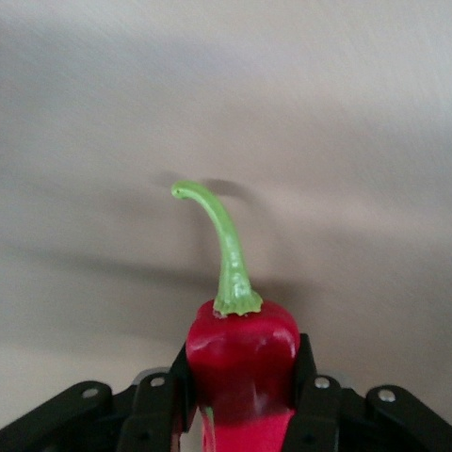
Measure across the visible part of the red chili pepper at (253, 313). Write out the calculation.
Physical size: about 3.2 cm
Opposite edges: (195, 319), (286, 311)
Size in pixels = sqrt((286 - 195)^2 + (319 - 311)^2) = 91 px
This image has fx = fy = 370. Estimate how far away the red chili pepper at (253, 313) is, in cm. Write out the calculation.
Distance from the camera = focal length * physical size / size in pixels = 370 * 3.2 / 91 = 13.0 cm
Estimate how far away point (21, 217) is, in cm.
15.3
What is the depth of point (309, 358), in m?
0.136
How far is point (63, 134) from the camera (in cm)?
13.9
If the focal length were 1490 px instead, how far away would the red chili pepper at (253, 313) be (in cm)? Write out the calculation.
Distance from the camera = focal length * physical size / size in pixels = 1490 * 3.2 / 91 = 52.4 cm
